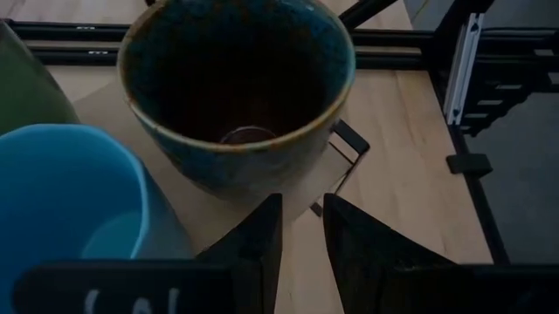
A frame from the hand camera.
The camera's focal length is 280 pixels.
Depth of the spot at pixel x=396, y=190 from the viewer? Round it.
38 cm.
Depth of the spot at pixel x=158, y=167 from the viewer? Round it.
21 cm.
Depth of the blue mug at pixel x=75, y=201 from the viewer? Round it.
15 cm.
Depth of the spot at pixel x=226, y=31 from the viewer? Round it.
16 cm.
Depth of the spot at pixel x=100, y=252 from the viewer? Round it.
18 cm.
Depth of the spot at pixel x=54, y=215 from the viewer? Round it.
15 cm.
